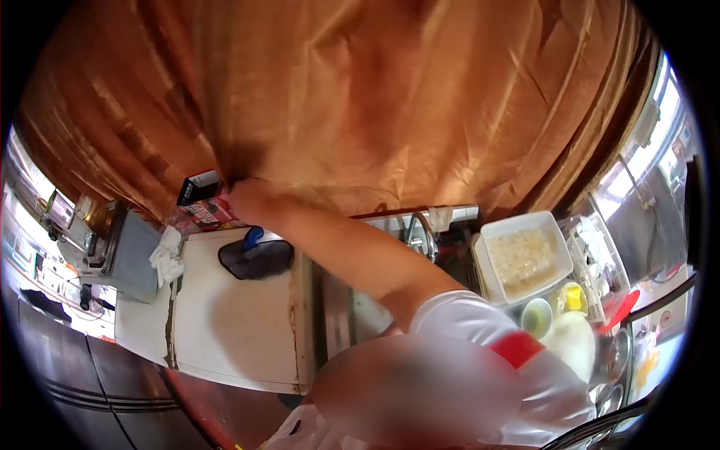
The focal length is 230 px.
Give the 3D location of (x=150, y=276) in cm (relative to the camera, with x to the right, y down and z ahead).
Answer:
(-84.0, 25.6, 65.6)

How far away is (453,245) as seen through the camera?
34.44 inches

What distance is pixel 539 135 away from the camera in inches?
16.26

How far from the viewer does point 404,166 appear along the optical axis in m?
0.659

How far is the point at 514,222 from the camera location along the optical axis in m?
0.729

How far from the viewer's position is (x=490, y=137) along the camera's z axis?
513mm

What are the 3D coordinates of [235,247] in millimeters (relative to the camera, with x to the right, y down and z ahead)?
(-424, 119, 757)

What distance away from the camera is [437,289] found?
0.234m

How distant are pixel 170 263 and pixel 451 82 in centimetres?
115.6

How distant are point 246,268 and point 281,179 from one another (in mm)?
401

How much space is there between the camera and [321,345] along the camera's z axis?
2.244 feet

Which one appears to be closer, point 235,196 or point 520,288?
point 235,196

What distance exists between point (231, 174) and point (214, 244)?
56.0 cm

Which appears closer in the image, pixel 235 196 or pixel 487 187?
pixel 235 196

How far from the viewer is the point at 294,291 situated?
26.66 inches

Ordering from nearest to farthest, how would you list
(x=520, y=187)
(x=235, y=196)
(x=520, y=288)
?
(x=235, y=196) → (x=520, y=288) → (x=520, y=187)

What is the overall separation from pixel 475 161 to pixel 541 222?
452 millimetres

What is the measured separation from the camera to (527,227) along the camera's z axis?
2.367 ft

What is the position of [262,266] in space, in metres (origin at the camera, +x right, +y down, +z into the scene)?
(-0.297, 0.171, 0.707)

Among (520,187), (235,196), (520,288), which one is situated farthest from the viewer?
(520,187)

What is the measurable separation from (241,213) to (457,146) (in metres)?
0.569

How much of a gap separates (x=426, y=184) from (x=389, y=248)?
1.735 ft
